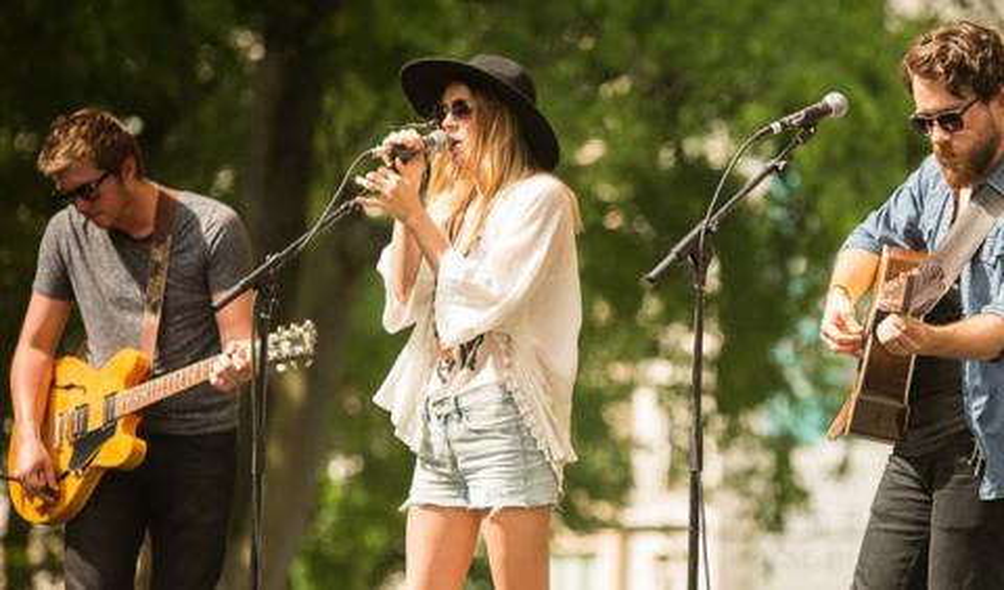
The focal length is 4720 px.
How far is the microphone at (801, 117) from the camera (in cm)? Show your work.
Opposite edges: (760, 132), (849, 102)
Real size across the line of sight ≈ 27.0 cm
Size in the image = sqrt((849 - 760)^2 + (132 - 102)^2) = 94 px
Depth = focal length * real size / size in the image = 4720 * 27.0 / 94 = 1355.7 cm
